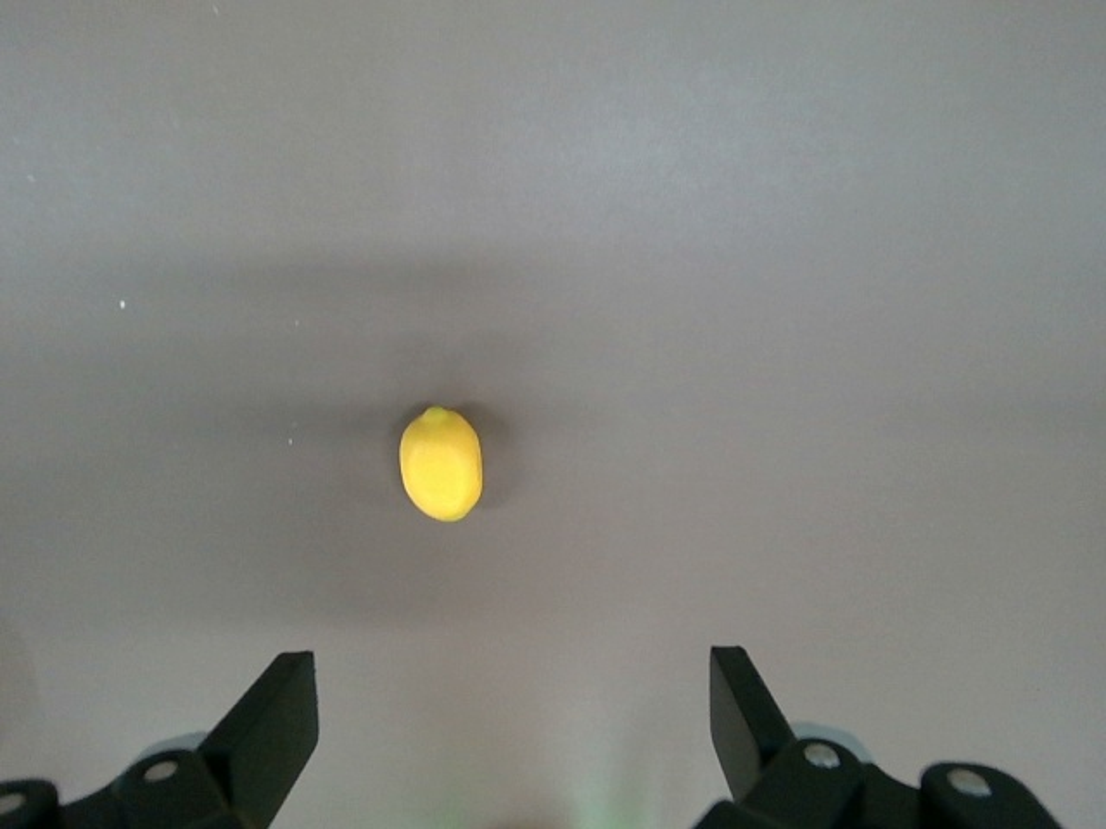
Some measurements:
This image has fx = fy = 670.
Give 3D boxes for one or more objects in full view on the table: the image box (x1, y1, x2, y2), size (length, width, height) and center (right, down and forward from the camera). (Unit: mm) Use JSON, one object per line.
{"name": "yellow lemon", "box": [399, 406, 482, 522], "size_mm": [83, 58, 57], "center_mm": [-83, 33, 516]}

